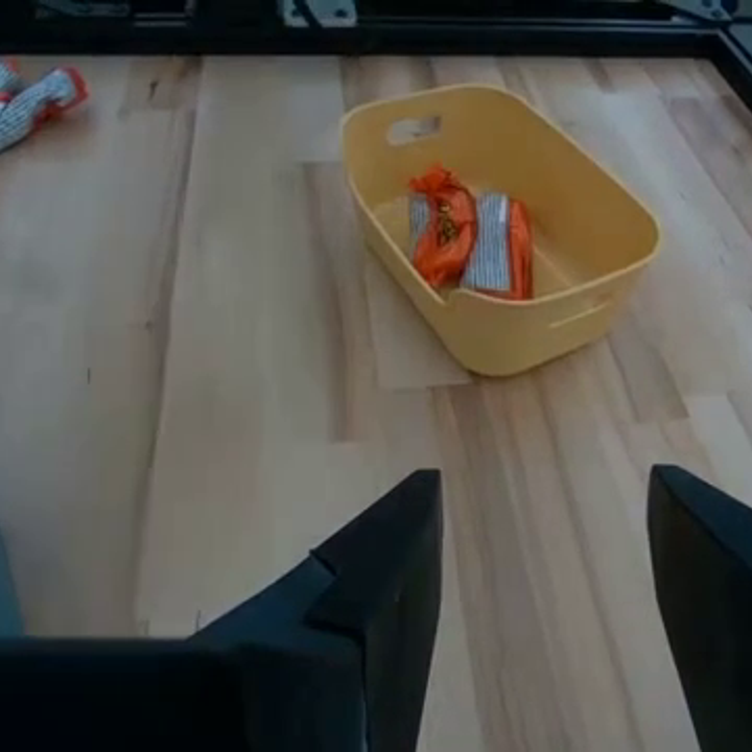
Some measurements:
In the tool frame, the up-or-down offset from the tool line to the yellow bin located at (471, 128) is five centimetres up.
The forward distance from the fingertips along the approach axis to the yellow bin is thirty centimetres.
